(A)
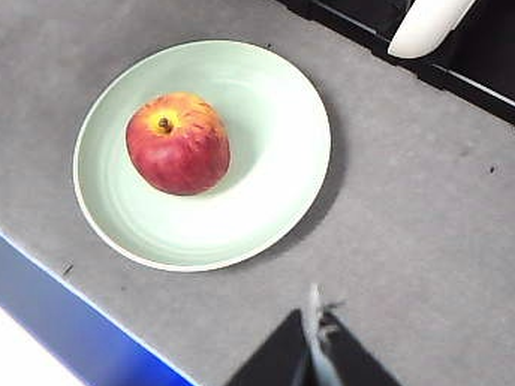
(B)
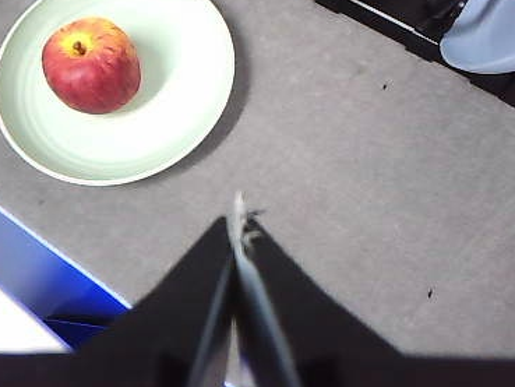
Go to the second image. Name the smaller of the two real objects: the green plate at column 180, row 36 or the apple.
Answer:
apple
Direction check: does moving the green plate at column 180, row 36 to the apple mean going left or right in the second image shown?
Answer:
left
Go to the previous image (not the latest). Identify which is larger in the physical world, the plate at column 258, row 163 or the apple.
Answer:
plate
